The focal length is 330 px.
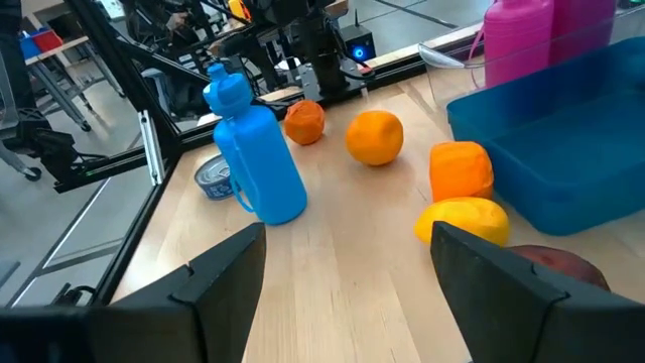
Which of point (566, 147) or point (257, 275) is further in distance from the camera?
point (566, 147)

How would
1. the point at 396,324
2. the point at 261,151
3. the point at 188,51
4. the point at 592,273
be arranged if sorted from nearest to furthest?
the point at 592,273 < the point at 396,324 < the point at 261,151 < the point at 188,51

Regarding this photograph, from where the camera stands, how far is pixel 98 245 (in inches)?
81.87

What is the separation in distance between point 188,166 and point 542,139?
57.7cm

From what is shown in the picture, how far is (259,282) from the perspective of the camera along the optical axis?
0.098 m

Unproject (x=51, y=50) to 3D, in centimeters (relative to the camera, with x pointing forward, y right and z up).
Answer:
(364.4, -301.2, 143.9)

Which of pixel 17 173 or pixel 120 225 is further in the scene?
pixel 17 173

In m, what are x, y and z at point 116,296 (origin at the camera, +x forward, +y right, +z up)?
(0.404, -0.254, -0.146)

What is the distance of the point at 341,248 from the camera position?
0.354 meters

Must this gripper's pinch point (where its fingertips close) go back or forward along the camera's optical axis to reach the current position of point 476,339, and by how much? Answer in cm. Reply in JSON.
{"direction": "back", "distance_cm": 2.7}

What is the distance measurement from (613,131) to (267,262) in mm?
421

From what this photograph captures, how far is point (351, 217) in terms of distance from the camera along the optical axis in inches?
15.25

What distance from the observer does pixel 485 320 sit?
0.078m

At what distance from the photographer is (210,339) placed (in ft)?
0.213

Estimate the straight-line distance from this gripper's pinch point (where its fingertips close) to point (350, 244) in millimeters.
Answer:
251

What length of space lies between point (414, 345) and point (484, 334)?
197 mm

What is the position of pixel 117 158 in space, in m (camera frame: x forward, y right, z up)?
(0.727, -0.454, 0.046)

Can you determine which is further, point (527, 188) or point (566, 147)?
point (566, 147)

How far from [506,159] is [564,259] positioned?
0.114 metres

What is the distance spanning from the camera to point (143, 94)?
0.619 meters

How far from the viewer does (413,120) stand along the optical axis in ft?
1.715

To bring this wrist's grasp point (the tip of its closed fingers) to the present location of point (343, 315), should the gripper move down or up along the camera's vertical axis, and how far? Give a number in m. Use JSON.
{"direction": "down", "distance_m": 0.101}

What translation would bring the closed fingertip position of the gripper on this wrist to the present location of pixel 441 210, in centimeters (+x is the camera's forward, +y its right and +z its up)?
(18.0, 9.6, -0.8)

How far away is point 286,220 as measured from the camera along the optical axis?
0.408 m

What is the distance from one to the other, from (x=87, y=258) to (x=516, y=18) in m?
2.397

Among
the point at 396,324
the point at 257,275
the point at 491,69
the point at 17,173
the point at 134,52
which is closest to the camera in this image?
the point at 257,275

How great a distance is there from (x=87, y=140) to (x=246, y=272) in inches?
176.23
